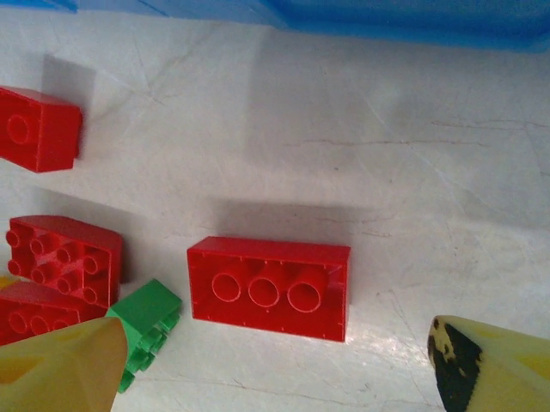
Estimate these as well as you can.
For a person facing the camera, which one is on their left, the red brick seen at (x=269, y=287) or the green brick seen at (x=146, y=330)?
[A] the red brick
[B] the green brick
[A] the red brick
Suppose the camera were aimed squarely at the red brick seen at (x=269, y=287). Which way, right or left, should it pan to center the green brick seen at (x=146, y=330)?
[A] left
[B] right
[A] left
